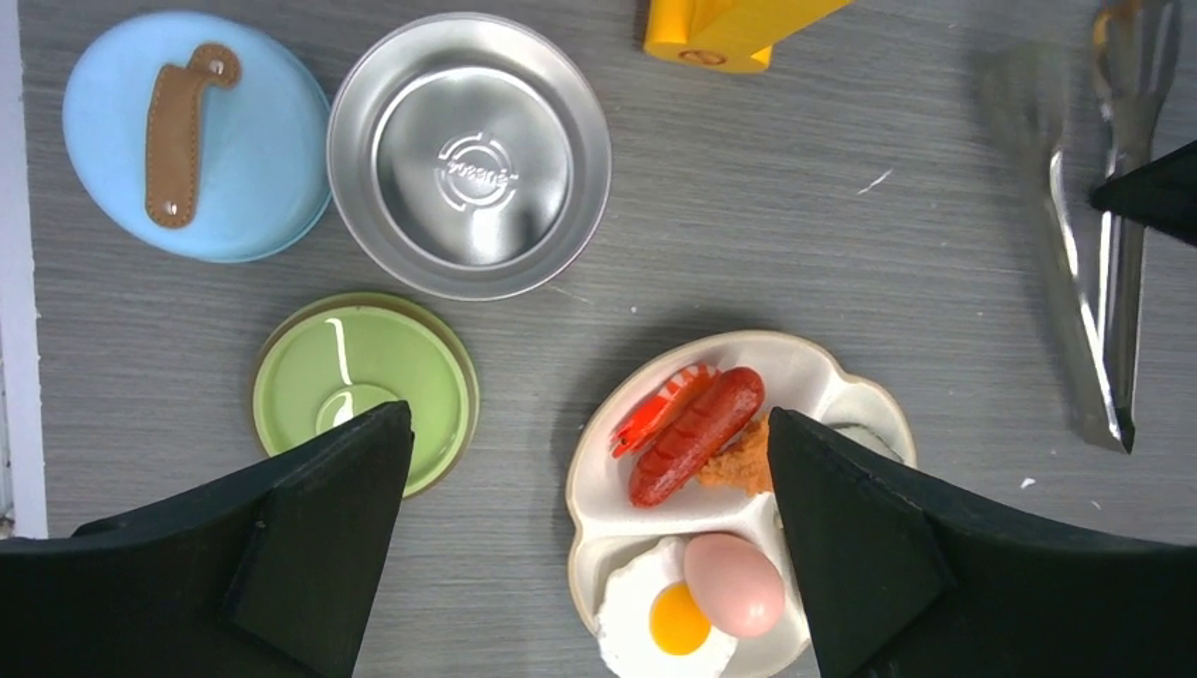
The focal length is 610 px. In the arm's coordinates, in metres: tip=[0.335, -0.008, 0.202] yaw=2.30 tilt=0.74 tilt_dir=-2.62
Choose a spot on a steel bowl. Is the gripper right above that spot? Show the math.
Steel bowl: at (467, 126)
Going straight down, the gripper lands at: (526, 324)
Offset right in the picture: about -0.029 m
Offset up in the picture: about 0.100 m
Picture right, in the arm's axes = (cos(yaw), sin(yaw)) = (cos(2.30), sin(2.30)) = (-0.666, 0.746)
Picture up, in the arm's axes = (-sin(yaw), cos(yaw)) = (-0.746, -0.666)
Move = offset right * picture right + offset up * picture up = -0.029 * (-0.666, 0.746) + 0.100 * (-0.746, -0.666) = (-0.055, -0.088) m
New position = tip + move = (0.335, -0.008) + (-0.055, -0.088) = (0.280, -0.096) m
Distance to move = sqrt((-0.055)^2 + (-0.088)^2) = 0.104 m
Lined up (within 0.02 m)? 0.104 >= 0.02, so no
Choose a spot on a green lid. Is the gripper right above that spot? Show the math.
Green lid: at (363, 352)
Going straight down, the gripper lands at: (526, 324)
Offset right in the picture: about -0.084 m
Offset up in the picture: about -0.011 m
Picture right, in the arm's axes = (cos(yaw), sin(yaw)) = (cos(2.30), sin(2.30)) = (-0.666, 0.746)
Picture up, in the arm's axes = (-sin(yaw), cos(yaw)) = (-0.746, -0.666)
Move = offset right * picture right + offset up * picture up = -0.084 * (-0.666, 0.746) + (-0.011) * (-0.746, -0.666) = (0.064, -0.055) m
New position = tip + move = (0.335, -0.008) + (0.064, -0.055) = (0.399, -0.063) m
Distance to move = sqrt(0.064^2 + (-0.055)^2) = 0.084 m
Lined up (within 0.02 m)? 0.084 >= 0.02, so no
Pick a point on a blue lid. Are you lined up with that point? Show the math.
Blue lid: at (230, 201)
Going straight down, the gripper lands at: (526, 324)
Offset right in the picture: about -0.134 m
Offset up in the picture: about 0.061 m
Picture right, in the arm's axes = (cos(yaw), sin(yaw)) = (cos(2.30), sin(2.30)) = (-0.666, 0.746)
Picture up, in the arm's axes = (-sin(yaw), cos(yaw)) = (-0.746, -0.666)
Move = offset right * picture right + offset up * picture up = -0.134 * (-0.666, 0.746) + 0.061 * (-0.746, -0.666) = (0.044, -0.141) m
New position = tip + move = (0.335, -0.008) + (0.044, -0.141) = (0.379, -0.149) m
Distance to move = sqrt(0.044^2 + (-0.141)^2) = 0.148 m
Lined up (within 0.02 m)? 0.148 >= 0.02, so no
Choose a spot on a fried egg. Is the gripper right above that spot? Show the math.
Fried egg: at (662, 641)
Going straight down, the gripper lands at: (526, 324)
Offset right in the picture: about 0.071 m
Offset up in the picture: about -0.177 m
Picture right, in the arm's axes = (cos(yaw), sin(yaw)) = (cos(2.30), sin(2.30)) = (-0.666, 0.746)
Picture up, in the arm's axes = (-sin(yaw), cos(yaw)) = (-0.746, -0.666)
Move = offset right * picture right + offset up * picture up = 0.071 * (-0.666, 0.746) + (-0.177) * (-0.746, -0.666) = (0.085, 0.171) m
New position = tip + move = (0.335, -0.008) + (0.085, 0.171) = (0.420, 0.163) m
Distance to move = sqrt(0.085^2 + 0.171^2) = 0.191 m
Lined up (within 0.02 m)? 0.191 >= 0.02, so no
